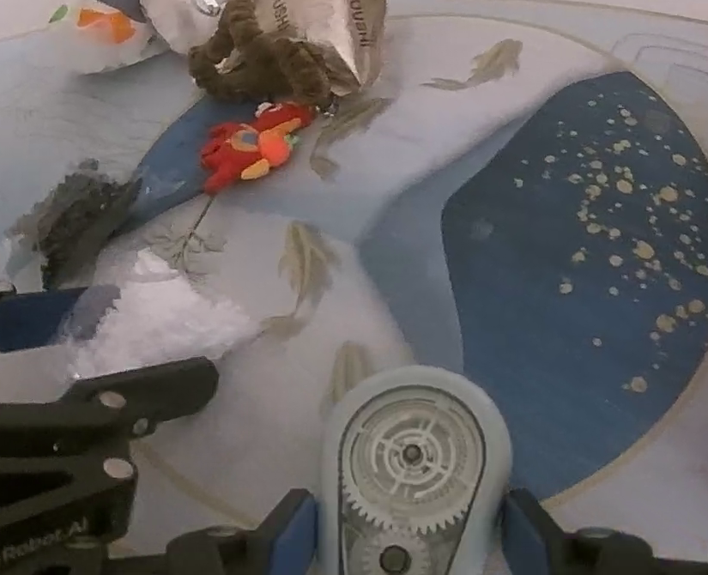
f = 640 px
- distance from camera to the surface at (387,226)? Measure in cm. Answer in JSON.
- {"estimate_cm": 22.3}
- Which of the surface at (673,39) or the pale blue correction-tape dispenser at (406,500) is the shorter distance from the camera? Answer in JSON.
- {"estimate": "pale blue correction-tape dispenser at (406,500)"}
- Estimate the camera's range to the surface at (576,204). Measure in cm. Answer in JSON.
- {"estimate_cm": 21.2}
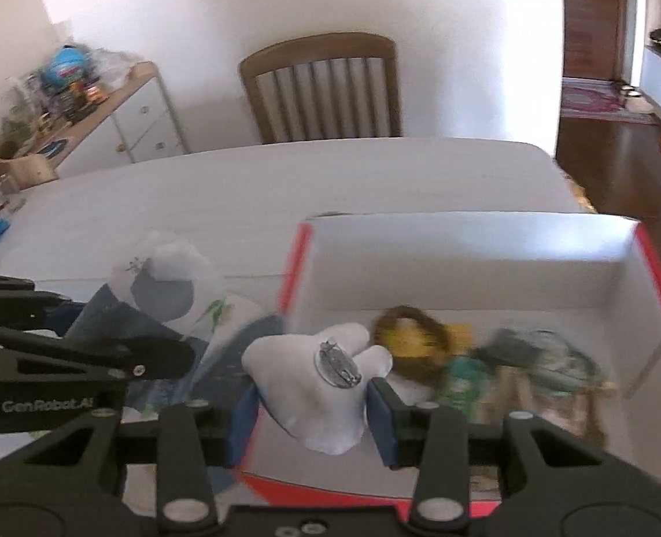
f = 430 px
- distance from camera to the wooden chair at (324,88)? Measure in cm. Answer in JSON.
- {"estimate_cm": 118.6}
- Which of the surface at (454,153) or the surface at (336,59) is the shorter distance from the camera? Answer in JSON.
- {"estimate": "surface at (454,153)"}
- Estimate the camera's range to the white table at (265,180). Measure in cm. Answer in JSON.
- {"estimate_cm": 60.2}
